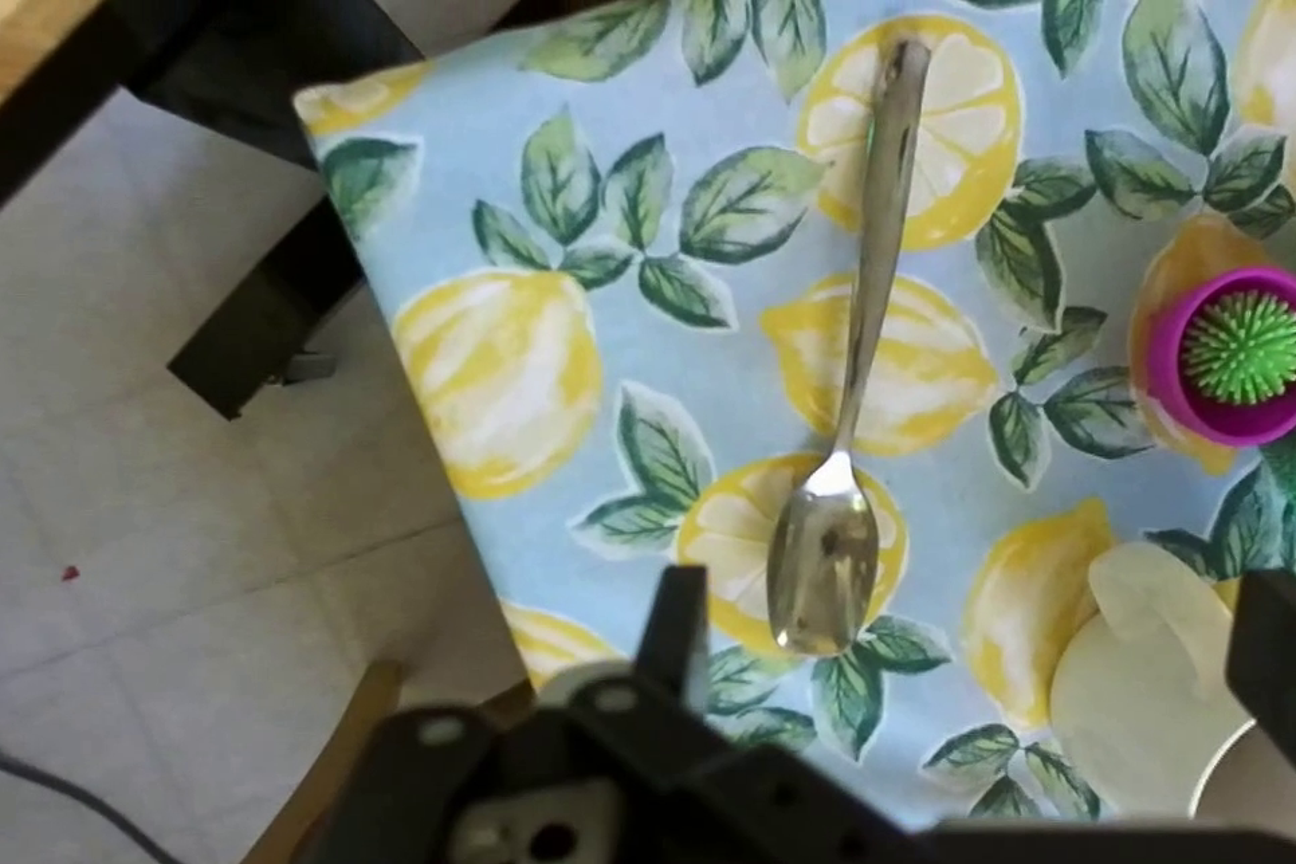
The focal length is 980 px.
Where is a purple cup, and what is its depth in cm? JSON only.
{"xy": [1233, 424], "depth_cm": 33.8}
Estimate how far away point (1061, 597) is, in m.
0.371
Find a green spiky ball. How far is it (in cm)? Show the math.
Location: (1245, 344)
Edge pixels: (1244, 293), (1244, 404)
Size in pixels = 404 − 293 = 111 px
Actual size ≈ 3.8 cm
Distance = focal length × actual size ÷ size in pixels = 980 × 3.8 ÷ 111 = 33.5 cm
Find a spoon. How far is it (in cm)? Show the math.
Location: (821, 565)
Edge pixels: (810, 655), (883, 73)
Size in pixels = √((883 − 810)² + (655 − 73)²) = 587 px
Actual size ≈ 19.8 cm
Distance = focal length × actual size ÷ size in pixels = 980 × 19.8 ÷ 587 = 33.1 cm
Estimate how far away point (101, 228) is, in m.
0.974
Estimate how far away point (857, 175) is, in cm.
33.2
